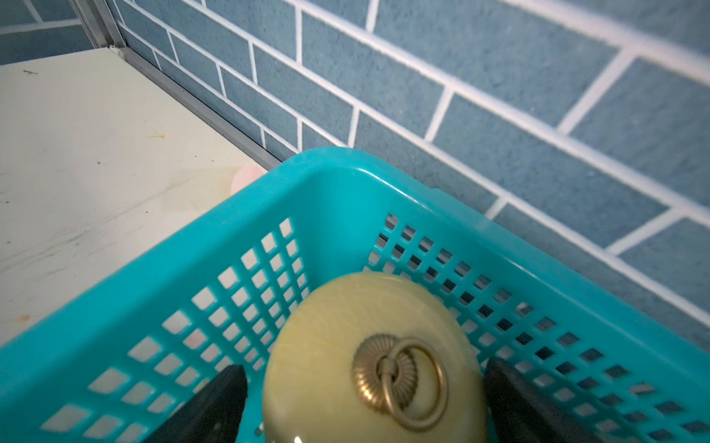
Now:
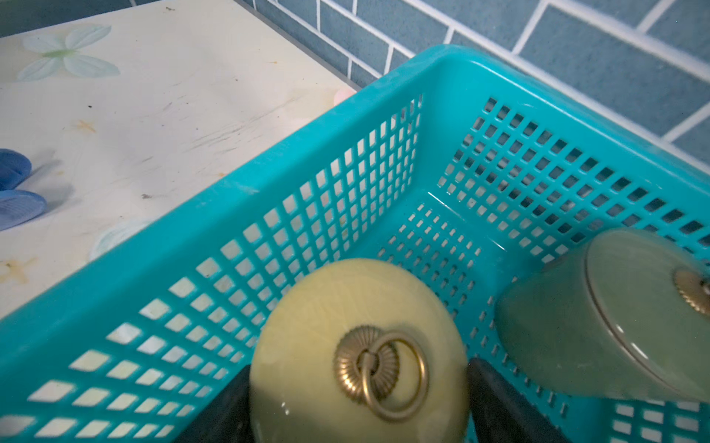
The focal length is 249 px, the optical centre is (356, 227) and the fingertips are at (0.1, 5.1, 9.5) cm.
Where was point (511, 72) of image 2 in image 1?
[404, 179]
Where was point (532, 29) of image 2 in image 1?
[442, 118]
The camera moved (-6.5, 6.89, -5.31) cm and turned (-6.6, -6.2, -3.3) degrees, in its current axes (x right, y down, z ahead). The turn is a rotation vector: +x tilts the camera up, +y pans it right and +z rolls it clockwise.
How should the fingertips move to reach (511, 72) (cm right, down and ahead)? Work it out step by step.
Match in image 1: (404, 179)
Lens distortion: small, but non-square pixels can throw off triangulation
Depth by eye ≈ 16.9 cm
Right of the camera ≈ 10.6 cm
Down from the camera ≈ -9.9 cm
From the fingertips = (right, down, depth) − fingertips = (10.6, -9.9, 16.9) − (0.1, 5.1, 9.5) = (10.5, -15.0, 7.4) cm
Between the fingers? no
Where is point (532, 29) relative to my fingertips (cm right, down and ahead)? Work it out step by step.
Match in image 1: (442, 118)
Lens distortion: small, but non-square pixels can throw off triangulation
Depth by eye ≈ 20.2 cm
Right of the camera ≈ 14.3 cm
Down from the camera ≈ -15.1 cm
From the fingertips = (right, down, depth) − fingertips = (14.3, -15.1, 20.2) − (0.1, 5.1, 9.5) = (14.2, -20.2, 10.7) cm
Between the fingers? no
